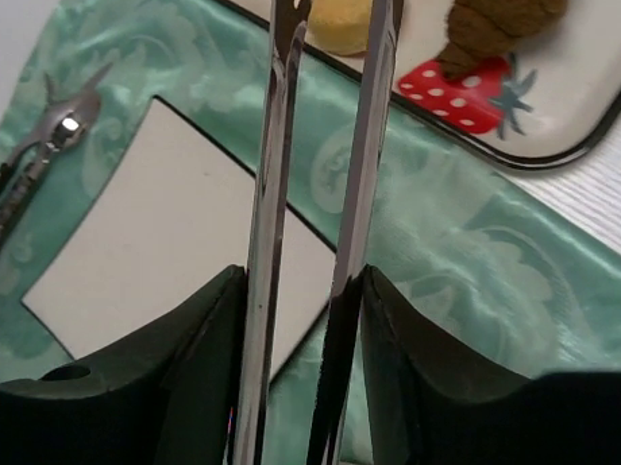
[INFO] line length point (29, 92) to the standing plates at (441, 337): not in frame
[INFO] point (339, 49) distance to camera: 0.353 m
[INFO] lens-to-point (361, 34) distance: 0.338 m
